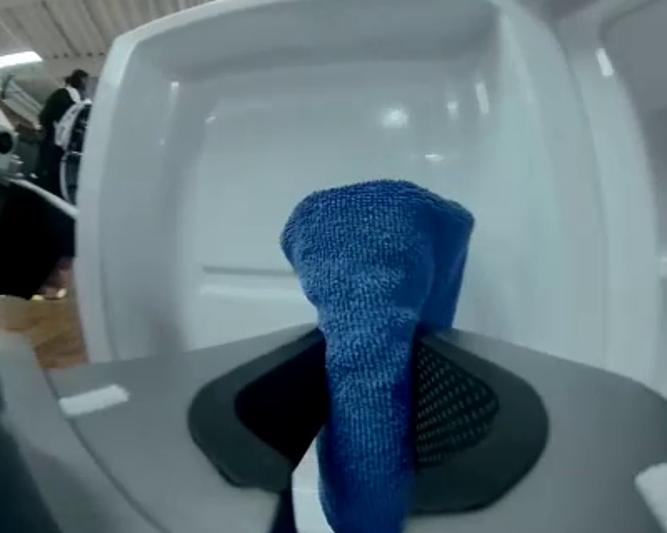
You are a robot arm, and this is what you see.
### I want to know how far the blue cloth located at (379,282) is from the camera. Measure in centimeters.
around 9cm

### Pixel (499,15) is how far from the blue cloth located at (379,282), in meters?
around 0.16m

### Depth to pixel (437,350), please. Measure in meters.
around 0.08m

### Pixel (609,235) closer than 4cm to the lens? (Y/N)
N

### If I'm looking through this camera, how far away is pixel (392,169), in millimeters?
around 150mm

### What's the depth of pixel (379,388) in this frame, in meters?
around 0.08m

